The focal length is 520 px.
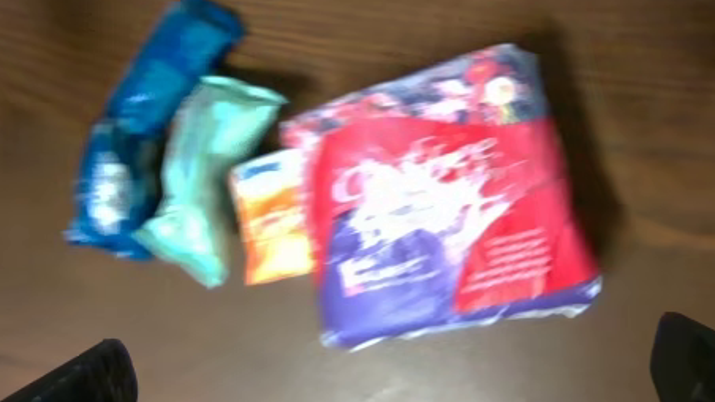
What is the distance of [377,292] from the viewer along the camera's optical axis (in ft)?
0.792

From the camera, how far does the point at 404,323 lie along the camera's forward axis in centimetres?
24.1

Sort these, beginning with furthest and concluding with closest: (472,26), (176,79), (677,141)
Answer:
(176,79)
(472,26)
(677,141)

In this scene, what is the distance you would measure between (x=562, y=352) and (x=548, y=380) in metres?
0.017

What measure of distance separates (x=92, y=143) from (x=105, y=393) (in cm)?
28.2

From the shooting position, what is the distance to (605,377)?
25.6cm

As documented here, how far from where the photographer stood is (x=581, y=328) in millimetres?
262

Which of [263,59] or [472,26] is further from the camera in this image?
[263,59]

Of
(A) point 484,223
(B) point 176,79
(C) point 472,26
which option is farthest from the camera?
(B) point 176,79

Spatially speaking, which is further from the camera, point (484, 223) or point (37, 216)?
point (37, 216)

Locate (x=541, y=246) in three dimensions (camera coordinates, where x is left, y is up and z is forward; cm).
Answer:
(-7.9, -1.9, 21.6)

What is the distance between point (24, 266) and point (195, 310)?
6.50 inches

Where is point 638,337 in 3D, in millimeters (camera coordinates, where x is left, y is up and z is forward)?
(-140, -68, 252)

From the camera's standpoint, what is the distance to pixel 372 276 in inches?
9.47

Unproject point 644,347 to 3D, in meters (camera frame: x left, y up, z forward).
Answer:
(-0.143, -0.073, 0.251)

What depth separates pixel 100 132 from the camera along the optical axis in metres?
0.333

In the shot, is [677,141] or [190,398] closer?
[677,141]

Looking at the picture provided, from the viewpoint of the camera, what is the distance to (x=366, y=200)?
23.9cm

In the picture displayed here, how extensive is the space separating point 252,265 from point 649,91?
0.232m

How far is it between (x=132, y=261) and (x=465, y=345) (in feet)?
0.785

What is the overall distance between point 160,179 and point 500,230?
0.240 meters

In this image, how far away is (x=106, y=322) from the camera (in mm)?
377

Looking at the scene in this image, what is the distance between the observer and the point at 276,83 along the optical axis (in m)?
0.336
